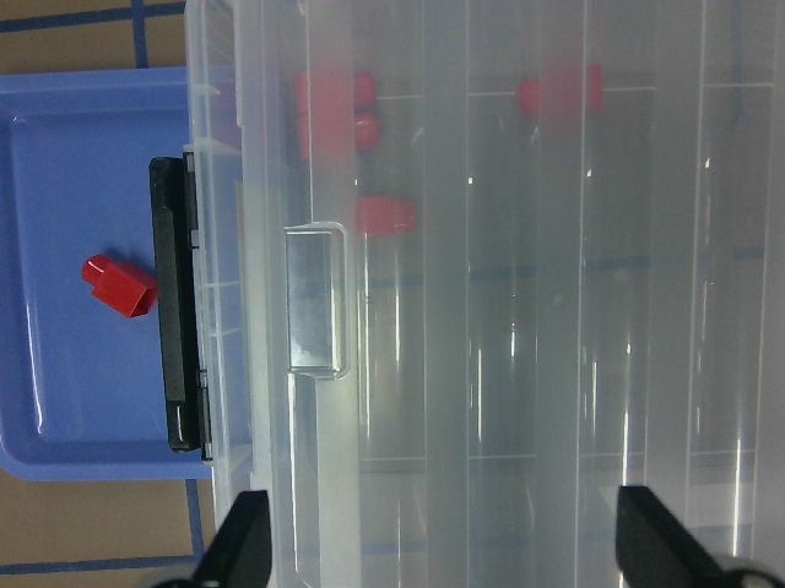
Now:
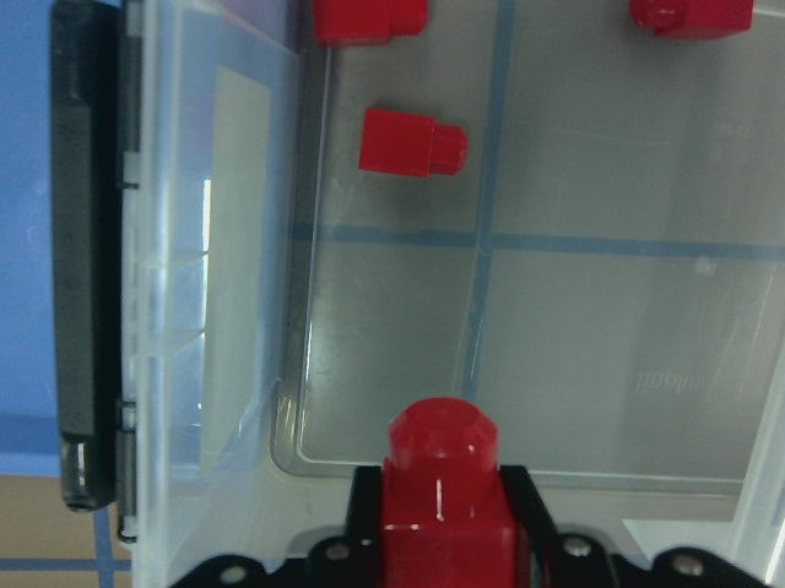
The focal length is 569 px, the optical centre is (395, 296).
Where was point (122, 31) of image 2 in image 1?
[185, 170]
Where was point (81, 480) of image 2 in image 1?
[179, 431]
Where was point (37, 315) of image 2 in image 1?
[146, 366]
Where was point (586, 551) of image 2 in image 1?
on the gripper
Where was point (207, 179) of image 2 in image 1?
[237, 242]
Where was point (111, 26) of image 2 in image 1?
[179, 169]
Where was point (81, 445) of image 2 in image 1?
[178, 407]
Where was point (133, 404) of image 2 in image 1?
[205, 370]
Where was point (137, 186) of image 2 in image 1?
[198, 247]
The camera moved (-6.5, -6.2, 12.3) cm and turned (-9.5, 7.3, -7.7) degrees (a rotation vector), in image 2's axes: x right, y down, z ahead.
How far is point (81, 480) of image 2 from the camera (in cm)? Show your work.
In image 1: (179, 431)
Lens distortion: small
Without the rotation = (179, 431) rotated by (9.5, -7.3, 7.7) degrees = (86, 304)
Shift in y = 304 - 480 = -176 px
Pixels from centre = 304 - 296 = 8 px
Depth = (focal length * move down - pixels from centre * move ahead) / shift = (569 * (-6.2) - 8 * 12.3) / (-176) = (-3527.8 - 98.4) / (-176) = -3626.2 / (-176) = 20.6 cm
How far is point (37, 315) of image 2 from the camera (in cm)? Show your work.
In image 1: (146, 366)
Lens distortion: small
Without the rotation = (146, 366) rotated by (9.5, -7.3, 7.7) degrees = (53, 232)
Shift in y = 232 - 315 = -83 px
Pixels from centre = 232 - 296 = -64 px
Depth = (focal length * move down - pixels from centre * move ahead) / shift = (569 * (-6.2) - (-64) * 12.3) / (-83) = (-3527.8 - (-787.2)) / (-83) = -2740.6 / (-83) = 33.0 cm
